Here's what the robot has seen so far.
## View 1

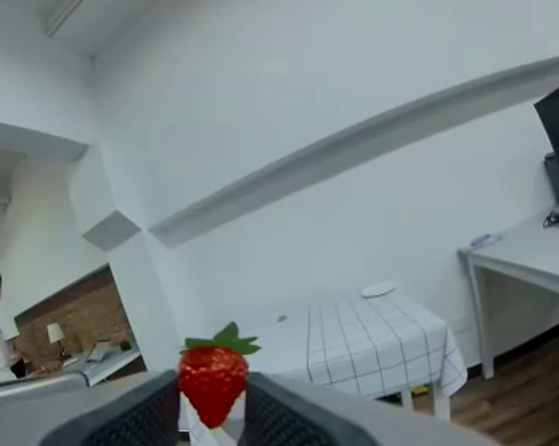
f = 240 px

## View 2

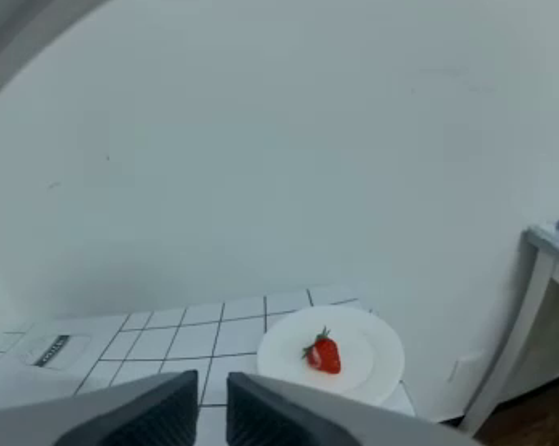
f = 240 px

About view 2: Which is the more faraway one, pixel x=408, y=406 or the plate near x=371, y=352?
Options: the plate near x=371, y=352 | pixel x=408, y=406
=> the plate near x=371, y=352
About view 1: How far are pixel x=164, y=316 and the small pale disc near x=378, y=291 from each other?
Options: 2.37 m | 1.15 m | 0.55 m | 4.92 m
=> 1.15 m
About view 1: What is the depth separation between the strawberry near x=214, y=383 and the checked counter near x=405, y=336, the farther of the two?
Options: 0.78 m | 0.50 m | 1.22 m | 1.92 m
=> 0.50 m
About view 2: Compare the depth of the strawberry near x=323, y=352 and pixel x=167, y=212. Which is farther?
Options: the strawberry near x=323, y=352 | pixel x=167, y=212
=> pixel x=167, y=212
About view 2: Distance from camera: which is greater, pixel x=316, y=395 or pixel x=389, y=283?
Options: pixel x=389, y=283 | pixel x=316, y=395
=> pixel x=389, y=283
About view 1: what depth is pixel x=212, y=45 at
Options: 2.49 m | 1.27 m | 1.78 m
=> 1.27 m
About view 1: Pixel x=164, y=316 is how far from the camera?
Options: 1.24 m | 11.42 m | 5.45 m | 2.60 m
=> 1.24 m
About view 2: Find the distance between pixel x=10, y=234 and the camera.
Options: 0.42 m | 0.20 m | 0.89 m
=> 0.42 m
